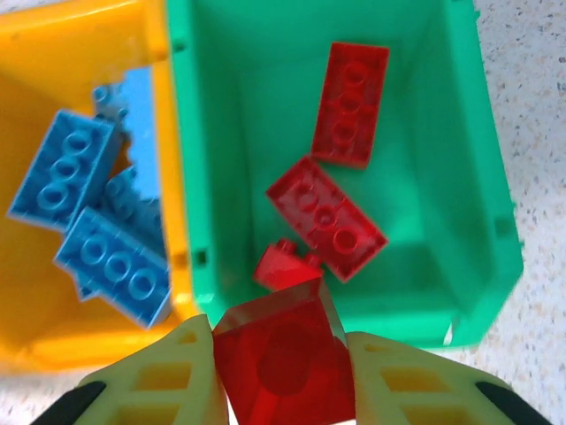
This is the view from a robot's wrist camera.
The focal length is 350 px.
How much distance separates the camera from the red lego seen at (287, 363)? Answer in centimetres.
7.3
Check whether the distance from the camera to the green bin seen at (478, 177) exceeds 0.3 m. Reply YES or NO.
NO
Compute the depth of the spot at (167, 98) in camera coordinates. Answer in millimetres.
145
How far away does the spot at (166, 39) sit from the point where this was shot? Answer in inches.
5.7
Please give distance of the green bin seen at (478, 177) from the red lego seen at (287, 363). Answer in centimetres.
9.7
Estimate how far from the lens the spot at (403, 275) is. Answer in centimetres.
19.7
